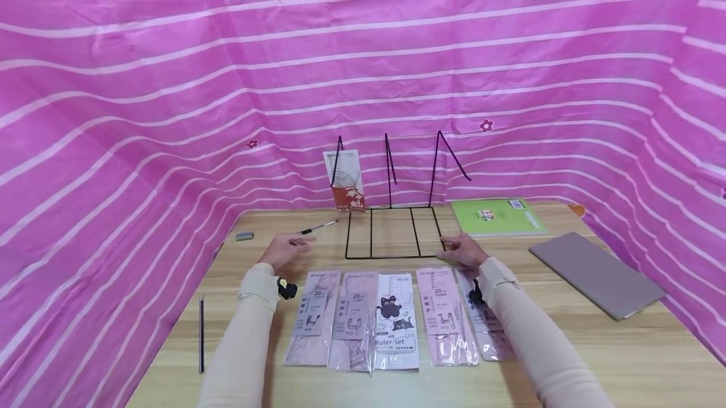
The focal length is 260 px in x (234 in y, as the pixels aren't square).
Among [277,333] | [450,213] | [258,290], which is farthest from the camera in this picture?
[450,213]

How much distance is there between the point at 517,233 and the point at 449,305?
0.307m

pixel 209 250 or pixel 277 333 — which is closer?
pixel 277 333

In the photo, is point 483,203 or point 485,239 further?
point 483,203

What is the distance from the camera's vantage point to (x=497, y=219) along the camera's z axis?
73.8cm

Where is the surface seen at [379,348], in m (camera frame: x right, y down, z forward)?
(0.023, 0.295, 0.487)

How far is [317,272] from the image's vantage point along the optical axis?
0.638 m

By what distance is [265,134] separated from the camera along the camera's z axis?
0.687 m

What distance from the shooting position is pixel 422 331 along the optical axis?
1.675 feet

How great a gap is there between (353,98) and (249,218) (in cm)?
50.5

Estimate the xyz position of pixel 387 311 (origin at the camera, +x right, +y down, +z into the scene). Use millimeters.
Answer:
(43, 245, 543)

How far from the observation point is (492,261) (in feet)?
1.624

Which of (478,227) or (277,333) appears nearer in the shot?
(277,333)

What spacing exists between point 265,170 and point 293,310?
39.8 centimetres

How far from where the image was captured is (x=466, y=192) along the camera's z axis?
79.1 cm

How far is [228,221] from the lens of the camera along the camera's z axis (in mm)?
778

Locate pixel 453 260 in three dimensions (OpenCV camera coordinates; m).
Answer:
(0.207, 0.152, 0.636)

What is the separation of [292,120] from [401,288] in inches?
19.17

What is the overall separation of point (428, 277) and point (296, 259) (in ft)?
1.087

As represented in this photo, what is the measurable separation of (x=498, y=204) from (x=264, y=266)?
663 mm

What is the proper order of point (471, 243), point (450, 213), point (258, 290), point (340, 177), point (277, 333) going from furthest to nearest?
point (450, 213) > point (340, 177) > point (471, 243) > point (277, 333) > point (258, 290)

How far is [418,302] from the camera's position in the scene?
0.558 metres

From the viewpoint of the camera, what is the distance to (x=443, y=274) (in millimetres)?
612
